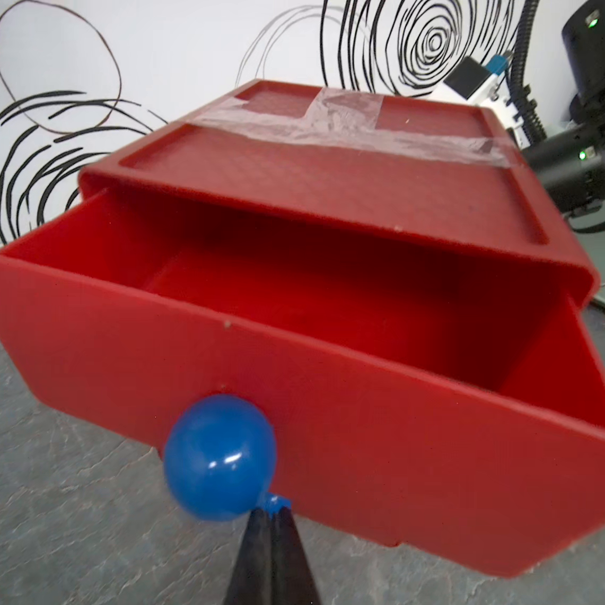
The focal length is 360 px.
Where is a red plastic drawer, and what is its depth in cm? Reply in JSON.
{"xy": [314, 408], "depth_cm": 9.6}
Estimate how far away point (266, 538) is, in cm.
8.0
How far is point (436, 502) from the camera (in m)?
0.102
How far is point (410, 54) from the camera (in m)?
0.493
